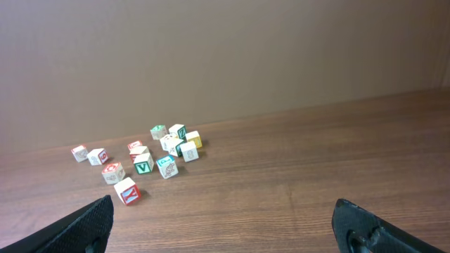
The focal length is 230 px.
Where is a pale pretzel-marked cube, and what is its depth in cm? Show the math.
Pixel: (188, 147)
Edge pixels: (187, 143), (192, 159)
Size in the image = sqrt((192 - 187)**2 + (159 - 143)**2) = 17 px
Physical size ~ 3.7 cm
Depth = focal length * physical size / size in the image = 230 * 3.7 / 17 = 50.1 cm
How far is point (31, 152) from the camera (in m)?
0.697
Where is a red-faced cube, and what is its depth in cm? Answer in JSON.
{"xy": [97, 155], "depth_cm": 53.3}
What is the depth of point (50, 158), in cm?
62.4
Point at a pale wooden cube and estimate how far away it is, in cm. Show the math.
Pixel: (113, 173)
Edge pixels: (104, 177), (122, 168)
Size in the image = sqrt((122 - 104)**2 + (177 - 168)**2) = 20 px
Physical size ~ 3.8 cm
Depth = focal length * physical size / size in the image = 230 * 3.8 / 20 = 43.7 cm
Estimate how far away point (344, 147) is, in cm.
42.3
